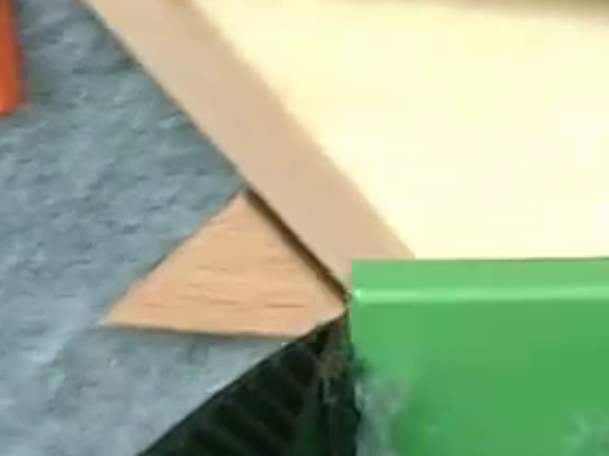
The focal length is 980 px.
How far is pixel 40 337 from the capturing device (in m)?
0.189

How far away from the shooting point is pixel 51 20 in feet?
0.552

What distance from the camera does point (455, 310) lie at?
0.410ft

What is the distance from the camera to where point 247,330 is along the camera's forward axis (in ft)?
0.560

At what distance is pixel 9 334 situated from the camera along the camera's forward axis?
190 millimetres

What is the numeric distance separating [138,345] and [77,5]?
0.062 metres

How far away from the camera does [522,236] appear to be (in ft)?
0.538

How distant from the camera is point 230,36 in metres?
0.159

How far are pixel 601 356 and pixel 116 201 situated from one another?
0.298ft

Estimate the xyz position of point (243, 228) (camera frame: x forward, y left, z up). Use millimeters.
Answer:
(165, 10, 0)

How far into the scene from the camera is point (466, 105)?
0.159 metres

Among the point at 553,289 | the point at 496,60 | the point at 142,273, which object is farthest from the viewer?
the point at 142,273

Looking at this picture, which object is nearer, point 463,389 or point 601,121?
point 463,389

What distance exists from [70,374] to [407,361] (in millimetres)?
84

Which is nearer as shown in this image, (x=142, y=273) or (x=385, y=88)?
(x=385, y=88)

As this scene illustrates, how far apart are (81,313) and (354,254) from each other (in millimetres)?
54

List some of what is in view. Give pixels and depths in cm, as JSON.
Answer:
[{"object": "tan triangle", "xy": [221, 289], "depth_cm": 16.9}, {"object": "square wooden tray", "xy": [230, 101], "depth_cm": 15.9}]

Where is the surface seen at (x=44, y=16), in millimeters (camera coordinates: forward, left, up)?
(168, 42, 35)
